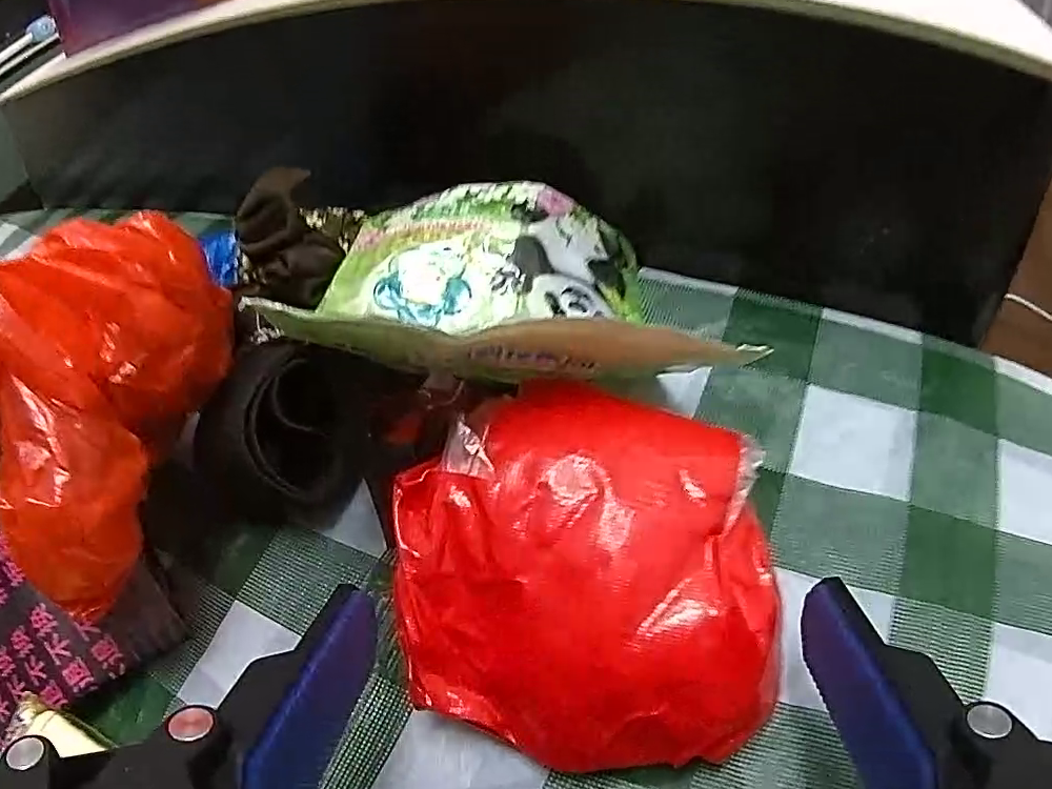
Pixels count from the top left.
Please compute the straight-line distance between the orange-red plastic bag @ [99, 339] and the shiny red plastic wrapper @ [584, 581].
1) 0.111 m 2) 0.155 m
1

Give your best guess for how wide the shiny red plastic wrapper @ [584, 581] is.
1) 0.070 m 2) 0.042 m 3) 0.117 m 4) 0.025 m
1

How far from the camera would you say the orange-red plastic bag @ [99, 339] is?
1) 0.106 m 2) 0.155 m
1

The shiny red plastic wrapper @ [584, 581] is how far from the camera?
1) 0.176 m 2) 0.108 m
2

